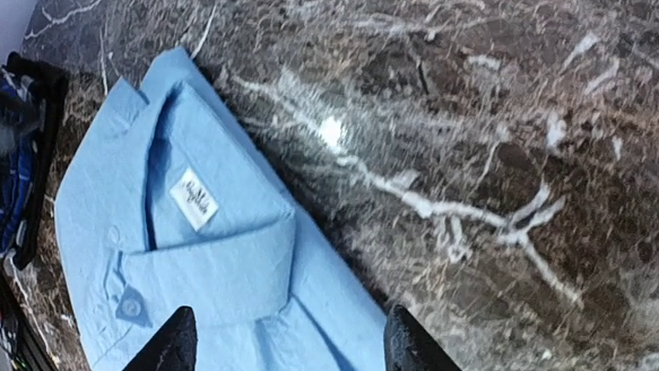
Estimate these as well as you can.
How far away is the cloth at (x=175, y=215) from the hand's fingertips? No need to be exact. Don't use digits.
Answer: One hundred thirty-seven millimetres.
